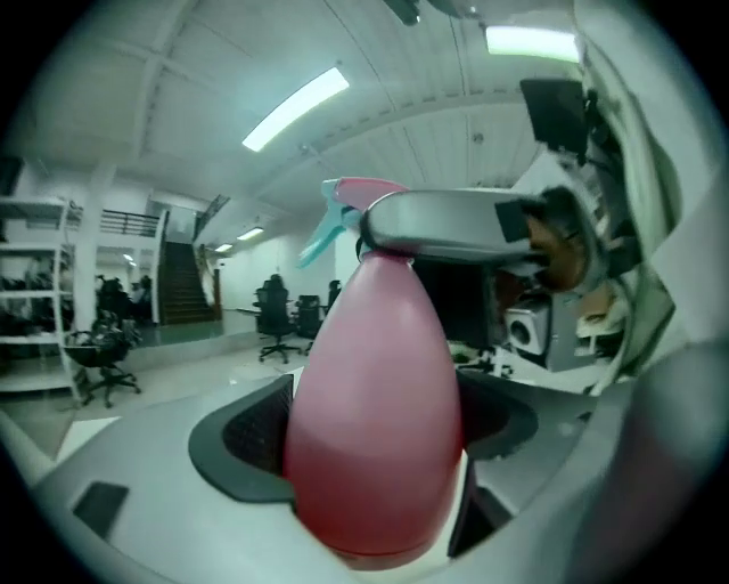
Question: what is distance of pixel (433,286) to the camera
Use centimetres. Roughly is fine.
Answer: ~12cm

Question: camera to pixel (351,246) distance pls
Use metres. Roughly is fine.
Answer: ~2.36m

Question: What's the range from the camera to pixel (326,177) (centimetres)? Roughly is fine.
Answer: ~237cm

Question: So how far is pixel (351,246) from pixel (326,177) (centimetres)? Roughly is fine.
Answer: ~123cm

